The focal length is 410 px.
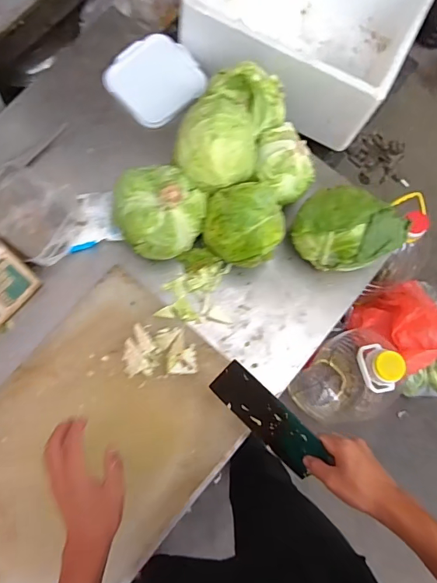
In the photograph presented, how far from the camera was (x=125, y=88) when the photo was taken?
35.10 inches

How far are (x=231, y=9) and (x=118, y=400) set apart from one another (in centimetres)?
93.9

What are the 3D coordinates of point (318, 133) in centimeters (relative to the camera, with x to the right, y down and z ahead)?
(20.6, -33.1, 98.3)

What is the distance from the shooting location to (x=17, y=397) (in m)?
0.688

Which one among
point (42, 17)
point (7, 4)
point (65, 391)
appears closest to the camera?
point (65, 391)

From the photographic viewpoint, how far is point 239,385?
0.644m

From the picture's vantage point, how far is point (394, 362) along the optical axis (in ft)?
3.869

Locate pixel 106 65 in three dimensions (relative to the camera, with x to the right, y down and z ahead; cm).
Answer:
(-24.0, -45.8, 89.8)

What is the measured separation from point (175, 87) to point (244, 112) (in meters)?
0.219

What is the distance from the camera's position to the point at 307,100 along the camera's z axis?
3.046 ft

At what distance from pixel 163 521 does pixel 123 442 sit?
0.501 feet

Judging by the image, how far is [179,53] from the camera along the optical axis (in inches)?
36.13

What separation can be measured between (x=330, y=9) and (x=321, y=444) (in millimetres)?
983

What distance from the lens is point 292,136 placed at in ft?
2.590

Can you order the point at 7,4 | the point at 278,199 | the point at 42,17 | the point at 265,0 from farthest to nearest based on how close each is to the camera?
the point at 42,17 > the point at 7,4 > the point at 265,0 > the point at 278,199

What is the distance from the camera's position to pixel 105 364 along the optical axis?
72.5 cm

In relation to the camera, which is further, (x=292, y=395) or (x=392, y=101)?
(x=392, y=101)

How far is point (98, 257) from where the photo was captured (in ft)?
2.659

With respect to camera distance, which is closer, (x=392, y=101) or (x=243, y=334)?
(x=243, y=334)

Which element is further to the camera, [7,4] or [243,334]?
[7,4]

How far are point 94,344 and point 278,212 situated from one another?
40.0cm

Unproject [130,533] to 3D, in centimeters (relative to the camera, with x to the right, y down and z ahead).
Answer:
(-15.2, 42.2, 65.3)

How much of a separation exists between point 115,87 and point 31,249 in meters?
0.394
